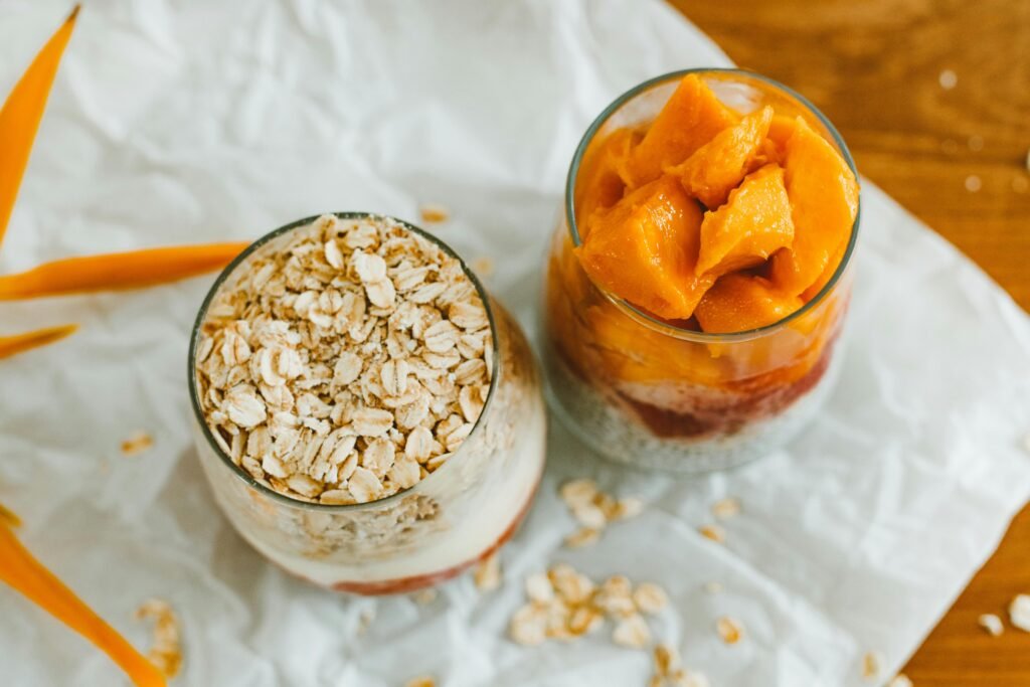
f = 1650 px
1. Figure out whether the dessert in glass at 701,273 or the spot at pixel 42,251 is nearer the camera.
The dessert in glass at 701,273.
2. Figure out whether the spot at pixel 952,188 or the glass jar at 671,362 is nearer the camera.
The glass jar at 671,362.
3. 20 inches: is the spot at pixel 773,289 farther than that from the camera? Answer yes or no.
No.
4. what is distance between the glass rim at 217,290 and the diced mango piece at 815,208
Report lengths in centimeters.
14.7 centimeters.
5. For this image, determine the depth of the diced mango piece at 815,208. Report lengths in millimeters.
383 millimeters.
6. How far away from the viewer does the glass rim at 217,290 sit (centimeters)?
40.9 centimeters.
